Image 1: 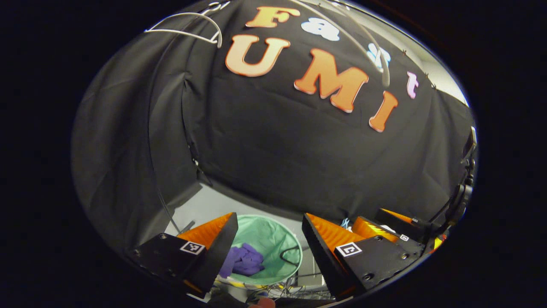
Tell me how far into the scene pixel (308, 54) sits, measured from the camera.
0.382 m or so.
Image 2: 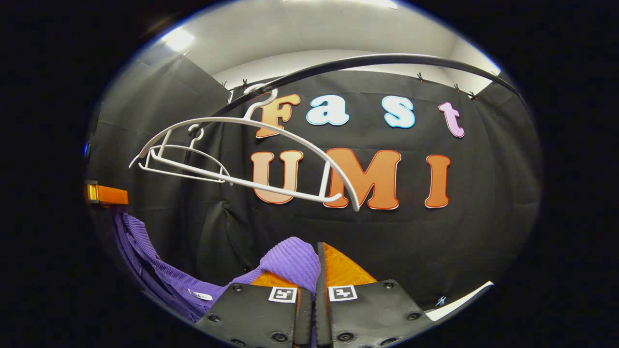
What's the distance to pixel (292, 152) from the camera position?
Around 0.832 m.
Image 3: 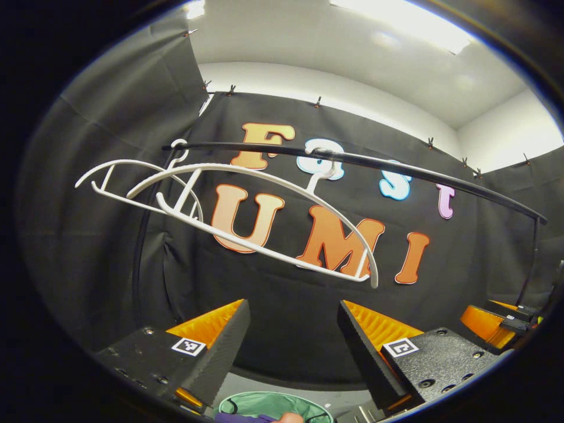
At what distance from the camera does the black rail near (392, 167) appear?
0.219 m from the camera.
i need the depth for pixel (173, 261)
The camera is 0.797 m from pixel (173, 261).
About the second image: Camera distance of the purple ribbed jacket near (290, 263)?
It's about 0.093 m away.
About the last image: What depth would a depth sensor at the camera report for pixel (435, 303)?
The camera is 0.615 m from pixel (435, 303).
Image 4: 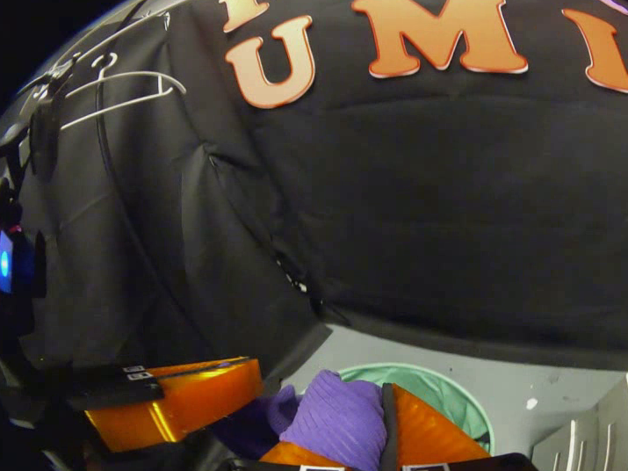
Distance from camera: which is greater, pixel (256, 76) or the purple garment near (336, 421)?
That's pixel (256, 76).
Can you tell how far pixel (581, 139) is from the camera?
Somewhere near 0.390 m.
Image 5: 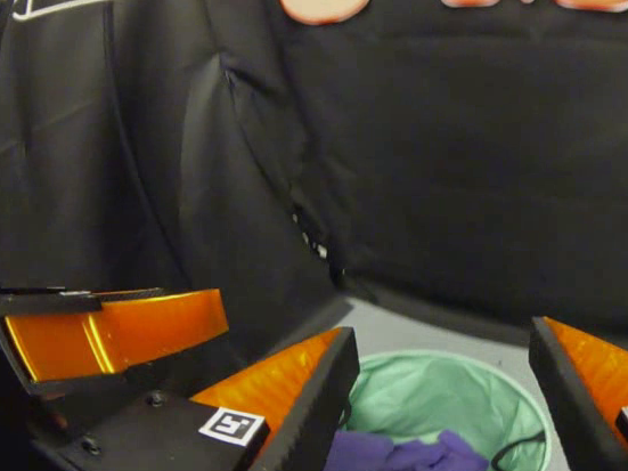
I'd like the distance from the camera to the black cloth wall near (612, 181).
It's 0.553 m away.
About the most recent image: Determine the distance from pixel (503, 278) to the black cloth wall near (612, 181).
Around 0.418 m.
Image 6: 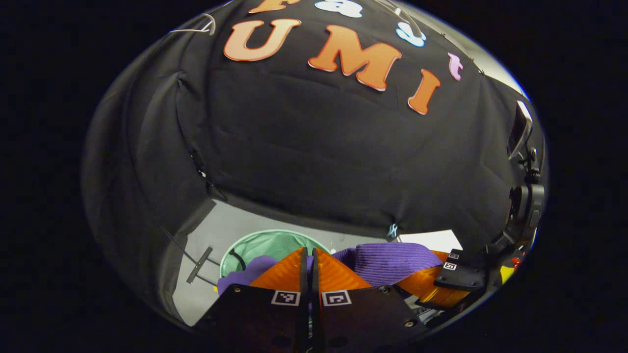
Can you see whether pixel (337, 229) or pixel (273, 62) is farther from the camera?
Looks like pixel (337, 229).
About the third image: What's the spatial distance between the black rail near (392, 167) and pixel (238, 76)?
The distance is about 1.833 m.
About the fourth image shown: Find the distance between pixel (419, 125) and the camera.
0.596 m.
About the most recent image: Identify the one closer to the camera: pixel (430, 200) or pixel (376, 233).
Pixel (430, 200) is the nearer one.
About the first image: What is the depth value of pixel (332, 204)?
I'd estimate 0.743 m.
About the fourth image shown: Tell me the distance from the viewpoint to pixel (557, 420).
About 0.366 m from the camera.
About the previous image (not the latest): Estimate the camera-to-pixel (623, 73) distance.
It's roughly 0.417 m from the lens.
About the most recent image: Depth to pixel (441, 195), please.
Around 0.675 m.
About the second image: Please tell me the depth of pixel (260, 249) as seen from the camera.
Pixel (260, 249) sits about 0.916 m away.
